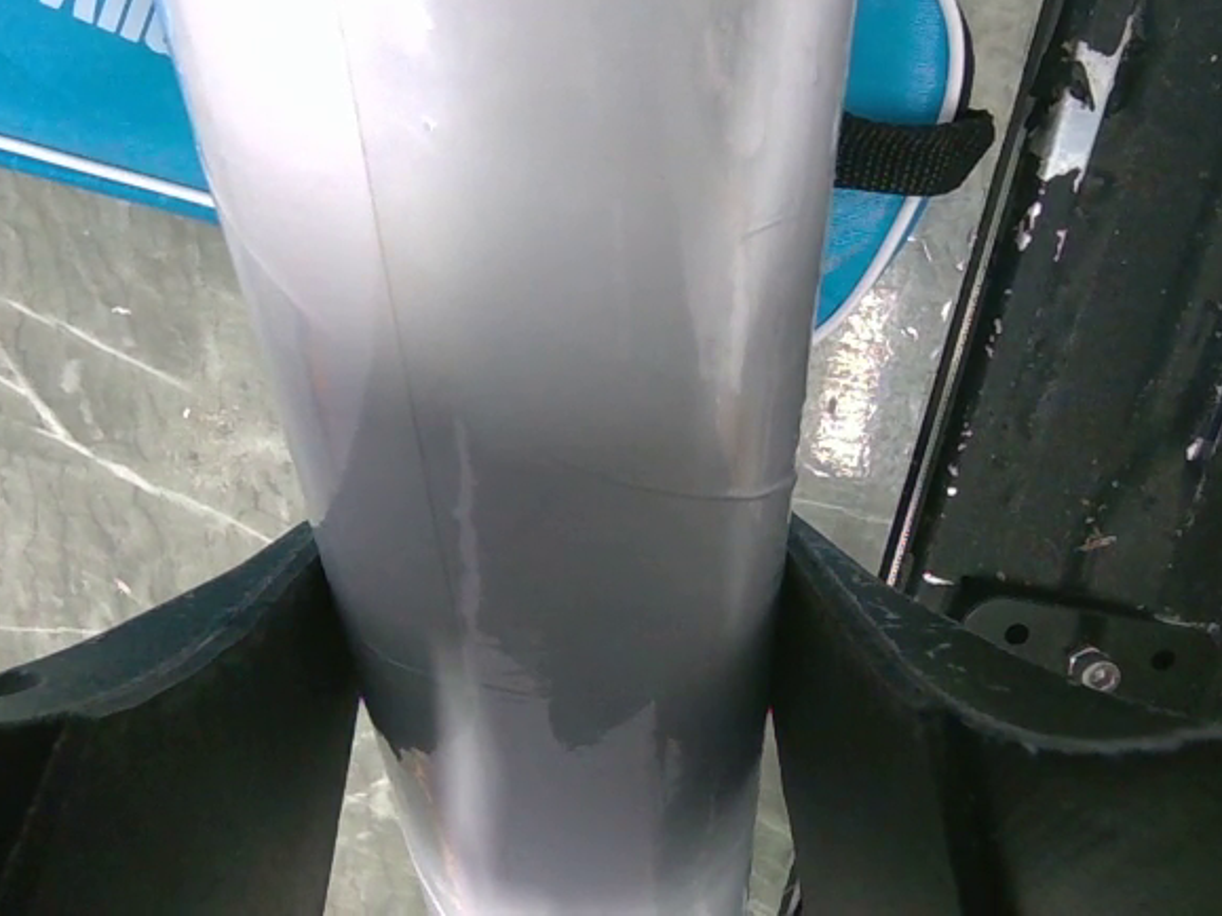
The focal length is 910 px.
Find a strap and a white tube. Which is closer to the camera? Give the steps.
Strap: pixel (895, 157), depth ≈ 18.8 cm
White tube: pixel (518, 87), depth ≈ 6.3 cm
Comparison: 6.3 < 18.8
Closer to the camera: white tube
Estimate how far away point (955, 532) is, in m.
0.24
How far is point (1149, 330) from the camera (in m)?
0.22
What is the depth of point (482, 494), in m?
0.08
